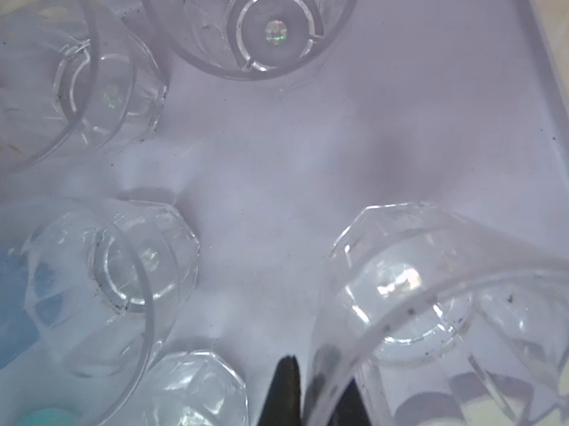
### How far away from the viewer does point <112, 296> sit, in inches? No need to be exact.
10in.

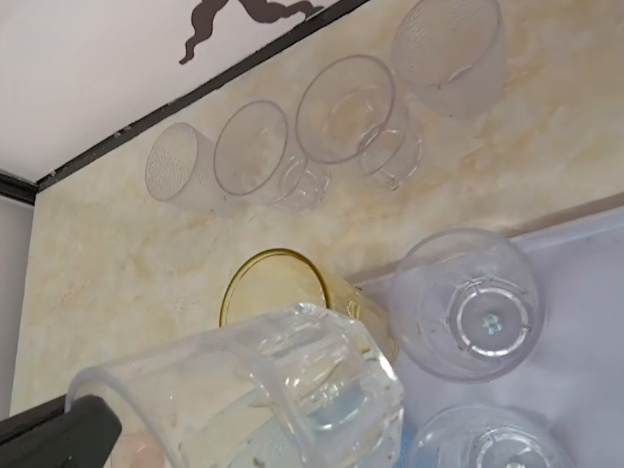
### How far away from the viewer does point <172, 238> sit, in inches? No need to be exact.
22in.

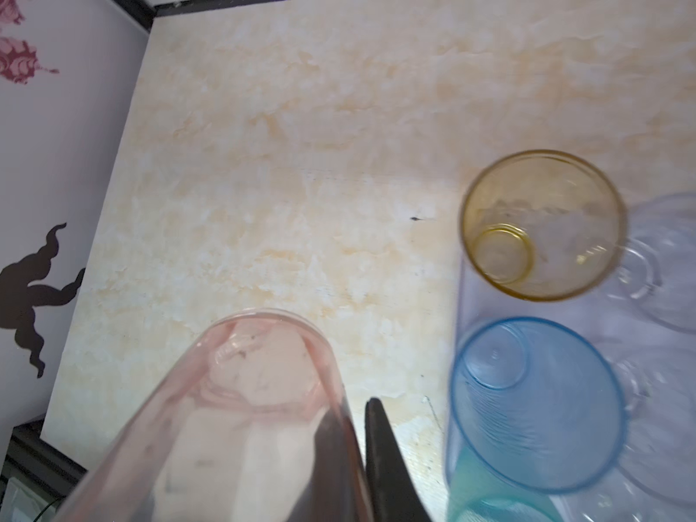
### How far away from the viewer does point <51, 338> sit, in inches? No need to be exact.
21in.

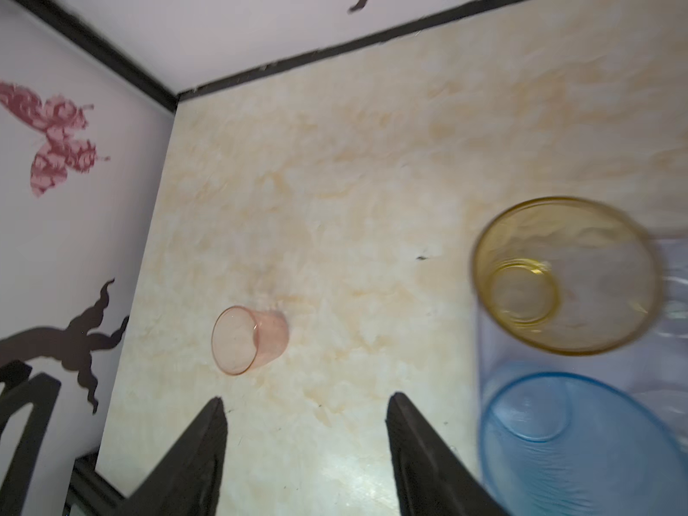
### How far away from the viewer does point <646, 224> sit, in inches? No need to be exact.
11in.

